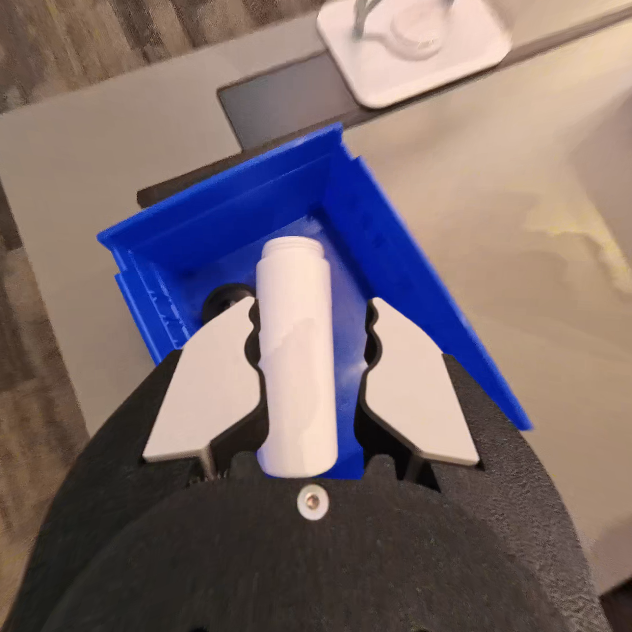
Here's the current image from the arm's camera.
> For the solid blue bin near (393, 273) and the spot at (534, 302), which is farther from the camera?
the spot at (534, 302)
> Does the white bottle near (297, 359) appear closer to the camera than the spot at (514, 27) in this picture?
yes
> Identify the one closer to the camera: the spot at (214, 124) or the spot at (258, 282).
the spot at (258, 282)
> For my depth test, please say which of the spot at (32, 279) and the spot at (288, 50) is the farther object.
the spot at (32, 279)
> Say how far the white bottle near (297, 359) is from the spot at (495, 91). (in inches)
17.2 in
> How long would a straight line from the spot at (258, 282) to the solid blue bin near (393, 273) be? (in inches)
5.0 in
